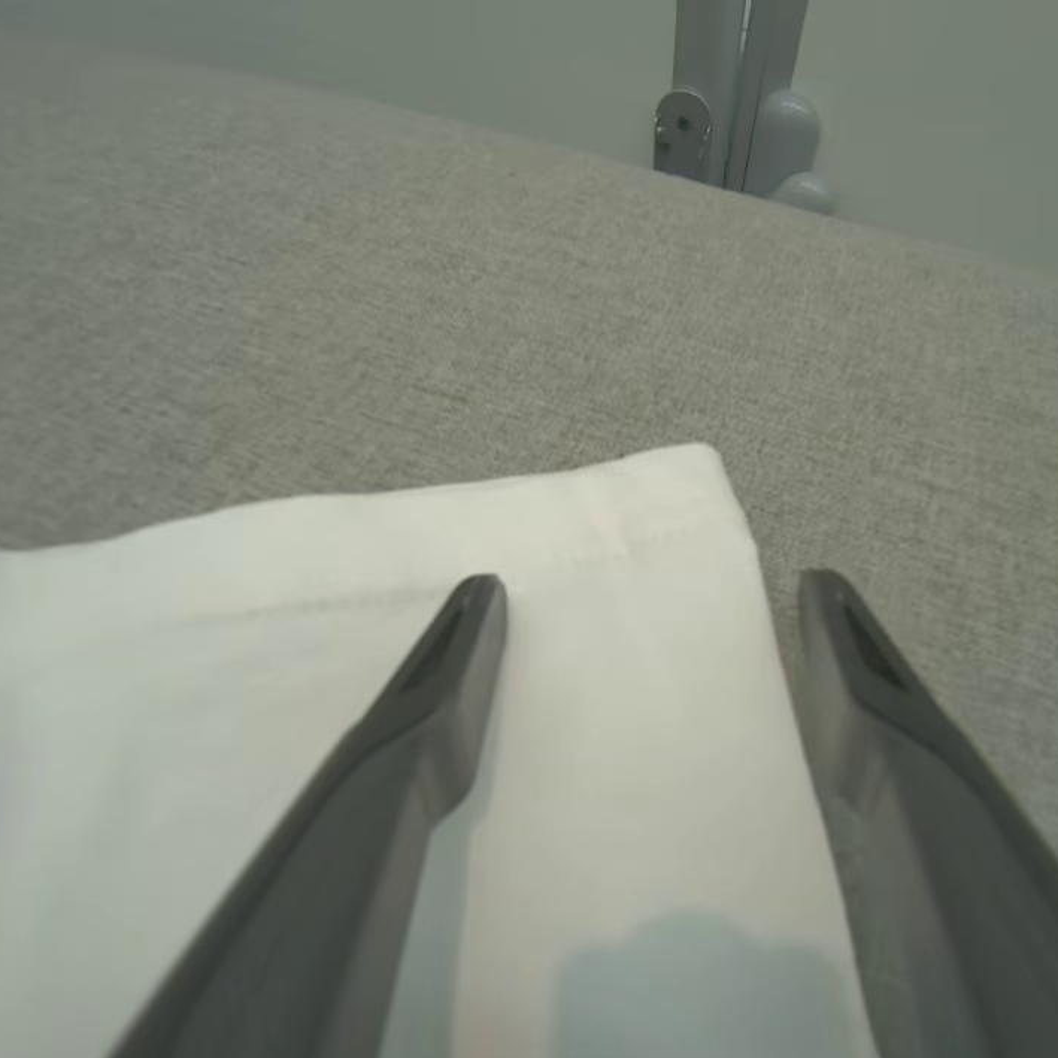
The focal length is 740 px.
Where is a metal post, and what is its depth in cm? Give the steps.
Position in the image: (752, 88)
Edge pixels: (657, 106), (812, 106)
Size in pixels = 812 - 657 = 155 px
Actual size ≈ 9.3 cm
Depth = focal length · actual size / size in pixels = 740 · 9.3 / 155 = 44.4 cm
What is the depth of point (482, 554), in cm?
11.5
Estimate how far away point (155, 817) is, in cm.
8.9
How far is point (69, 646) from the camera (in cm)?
10.0
